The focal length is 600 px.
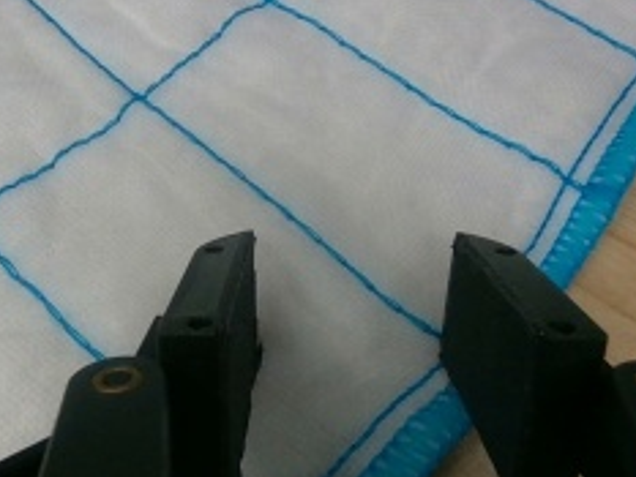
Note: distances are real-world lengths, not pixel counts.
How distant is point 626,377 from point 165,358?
0.053m

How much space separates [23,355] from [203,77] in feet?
0.254

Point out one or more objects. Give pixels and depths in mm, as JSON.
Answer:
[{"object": "cloth", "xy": [58, 178], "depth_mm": 131}, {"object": "hem", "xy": [604, 189], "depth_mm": 134}]

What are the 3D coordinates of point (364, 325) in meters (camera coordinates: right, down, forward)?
(0.009, 0.017, 0.115)

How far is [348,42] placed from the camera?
15.4 cm

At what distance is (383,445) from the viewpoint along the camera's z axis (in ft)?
0.343

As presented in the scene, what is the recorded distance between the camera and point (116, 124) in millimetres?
139

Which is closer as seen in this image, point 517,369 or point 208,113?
point 517,369

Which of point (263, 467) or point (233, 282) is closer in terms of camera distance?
point (233, 282)

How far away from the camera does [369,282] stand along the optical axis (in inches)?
4.73

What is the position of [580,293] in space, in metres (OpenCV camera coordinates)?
(0.053, 0.011, 0.121)

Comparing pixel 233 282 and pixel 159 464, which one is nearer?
pixel 159 464

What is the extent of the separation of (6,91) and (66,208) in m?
0.039

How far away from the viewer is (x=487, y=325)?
80 mm

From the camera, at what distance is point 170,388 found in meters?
0.069

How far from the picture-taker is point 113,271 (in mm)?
119

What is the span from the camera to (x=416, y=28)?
0.518ft

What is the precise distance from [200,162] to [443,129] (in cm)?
5.7
